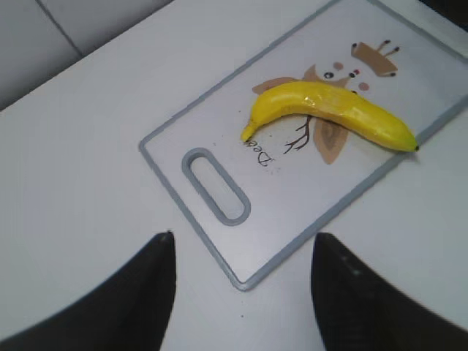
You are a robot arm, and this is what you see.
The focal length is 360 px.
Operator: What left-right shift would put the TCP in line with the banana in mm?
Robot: right by 92
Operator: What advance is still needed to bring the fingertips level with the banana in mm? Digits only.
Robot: 296
